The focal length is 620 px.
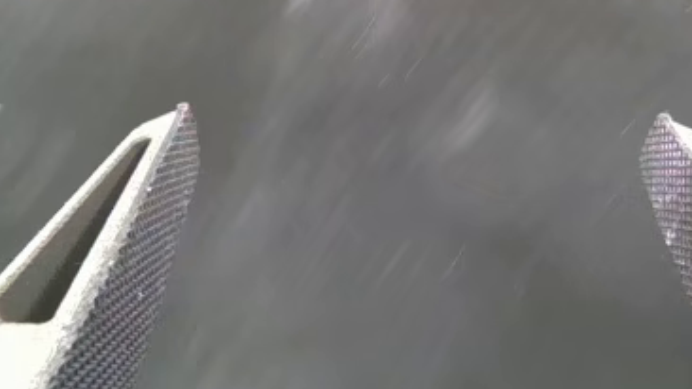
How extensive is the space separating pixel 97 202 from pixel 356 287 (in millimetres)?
185

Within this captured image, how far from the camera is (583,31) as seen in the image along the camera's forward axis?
33.7 cm

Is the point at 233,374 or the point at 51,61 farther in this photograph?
the point at 51,61

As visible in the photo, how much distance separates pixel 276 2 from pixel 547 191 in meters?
0.18

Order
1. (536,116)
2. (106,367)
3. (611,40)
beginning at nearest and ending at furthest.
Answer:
(106,367) → (536,116) → (611,40)

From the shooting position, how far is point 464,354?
10.50 inches

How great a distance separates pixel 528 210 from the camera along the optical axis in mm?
292

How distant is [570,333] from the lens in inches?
10.61

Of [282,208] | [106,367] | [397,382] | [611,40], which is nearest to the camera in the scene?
[106,367]

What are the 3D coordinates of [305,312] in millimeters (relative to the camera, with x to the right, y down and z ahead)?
(-17, 51, 274)

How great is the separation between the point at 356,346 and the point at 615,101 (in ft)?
0.61

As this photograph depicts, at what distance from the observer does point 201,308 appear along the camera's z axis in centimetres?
27.4

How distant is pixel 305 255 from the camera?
28.4cm

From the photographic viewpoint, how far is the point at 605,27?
1.109 ft

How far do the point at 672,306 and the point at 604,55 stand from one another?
14.0cm

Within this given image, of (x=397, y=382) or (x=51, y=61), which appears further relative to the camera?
(x=51, y=61)

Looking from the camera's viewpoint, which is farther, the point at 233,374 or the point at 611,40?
the point at 611,40

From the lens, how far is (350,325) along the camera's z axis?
27.2cm

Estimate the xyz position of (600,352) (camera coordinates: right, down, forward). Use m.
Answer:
(0.111, 0.069, 0.266)

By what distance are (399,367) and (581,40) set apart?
0.673 ft

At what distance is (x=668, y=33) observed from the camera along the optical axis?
1.105ft

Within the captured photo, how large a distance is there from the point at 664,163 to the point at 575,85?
0.703 ft

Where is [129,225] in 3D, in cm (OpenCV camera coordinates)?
(-3.4, 0.5, 9.8)
